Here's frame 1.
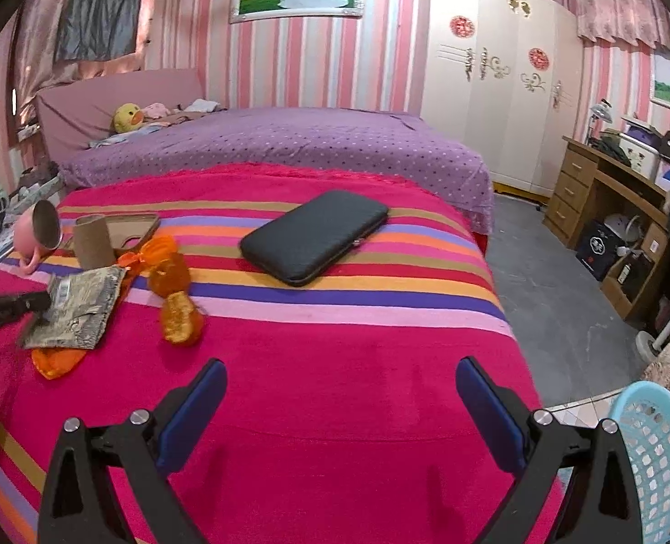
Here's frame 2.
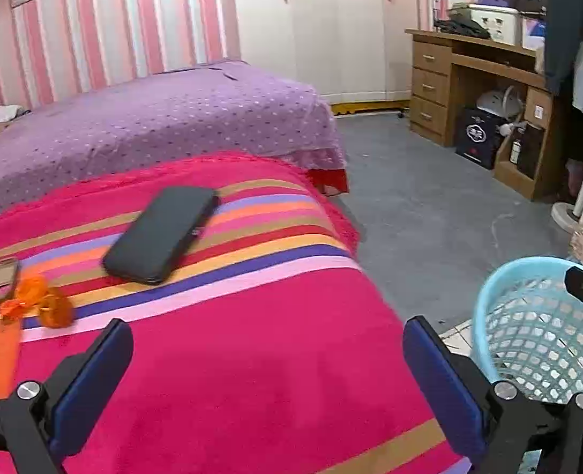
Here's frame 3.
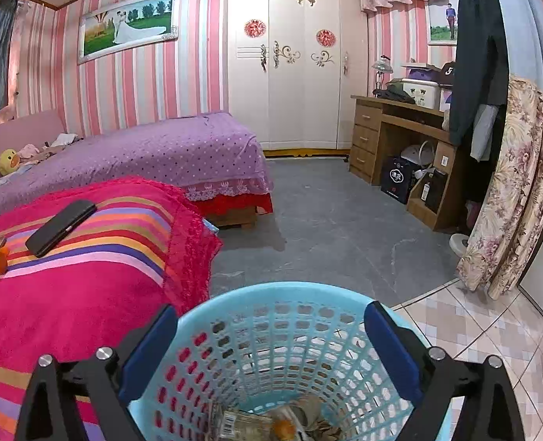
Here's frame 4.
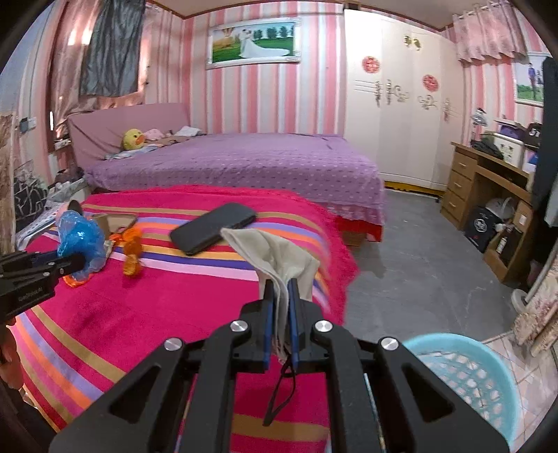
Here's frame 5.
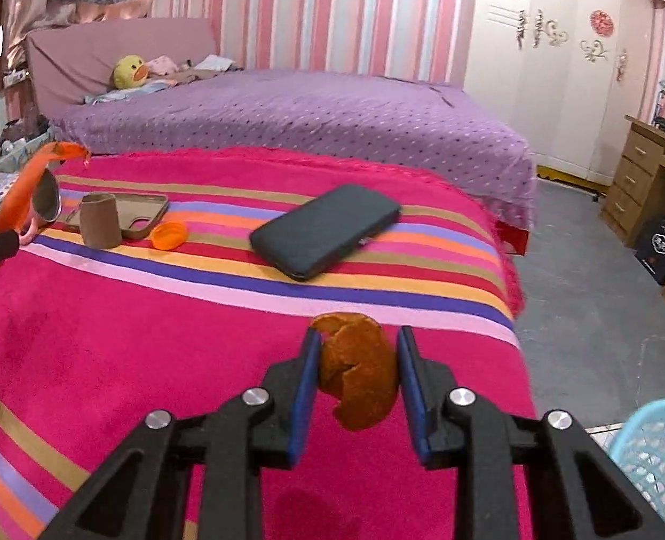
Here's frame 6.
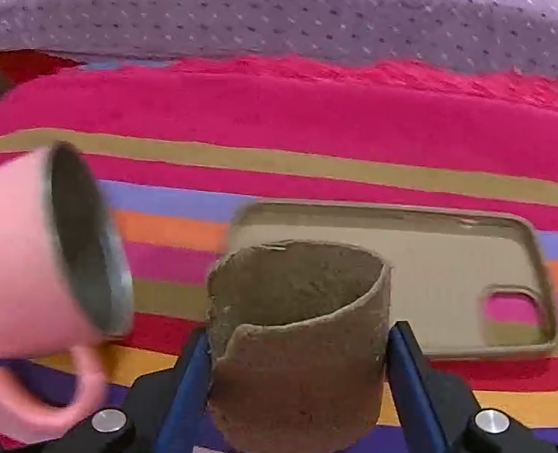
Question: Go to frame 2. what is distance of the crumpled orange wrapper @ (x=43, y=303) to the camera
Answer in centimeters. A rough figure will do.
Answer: Approx. 23 cm.

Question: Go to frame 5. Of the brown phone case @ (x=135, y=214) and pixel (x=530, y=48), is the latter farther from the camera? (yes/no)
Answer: Yes.

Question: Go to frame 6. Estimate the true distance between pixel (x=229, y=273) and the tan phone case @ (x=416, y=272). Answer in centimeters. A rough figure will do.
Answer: Approx. 11 cm.

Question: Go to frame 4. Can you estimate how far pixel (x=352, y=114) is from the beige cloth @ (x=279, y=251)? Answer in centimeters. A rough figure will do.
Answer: Approx. 234 cm.

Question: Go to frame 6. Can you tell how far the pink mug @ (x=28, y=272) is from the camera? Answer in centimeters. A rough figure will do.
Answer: Approx. 13 cm.

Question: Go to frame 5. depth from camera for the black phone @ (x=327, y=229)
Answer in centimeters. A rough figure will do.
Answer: Approx. 31 cm.

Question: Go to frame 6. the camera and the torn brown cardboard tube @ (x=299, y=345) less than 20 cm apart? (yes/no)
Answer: Yes.

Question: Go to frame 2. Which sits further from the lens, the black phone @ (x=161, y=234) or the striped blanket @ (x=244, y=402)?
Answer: The black phone.

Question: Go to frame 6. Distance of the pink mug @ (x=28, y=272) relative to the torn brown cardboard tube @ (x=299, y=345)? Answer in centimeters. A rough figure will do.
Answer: Approx. 9 cm.

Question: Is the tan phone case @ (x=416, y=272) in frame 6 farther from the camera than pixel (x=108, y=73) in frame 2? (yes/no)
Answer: No.

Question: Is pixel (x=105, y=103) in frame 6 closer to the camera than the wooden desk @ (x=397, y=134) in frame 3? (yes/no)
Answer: Yes.

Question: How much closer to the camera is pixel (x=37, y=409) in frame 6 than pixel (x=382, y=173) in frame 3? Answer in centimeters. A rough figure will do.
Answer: 165 cm.

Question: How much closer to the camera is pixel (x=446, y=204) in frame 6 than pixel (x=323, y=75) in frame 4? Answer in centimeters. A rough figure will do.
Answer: 204 cm.

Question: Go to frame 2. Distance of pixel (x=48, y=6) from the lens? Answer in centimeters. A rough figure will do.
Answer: Approx. 169 cm.

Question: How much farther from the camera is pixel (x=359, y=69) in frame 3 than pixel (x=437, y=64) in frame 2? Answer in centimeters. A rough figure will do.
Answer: 49 cm.

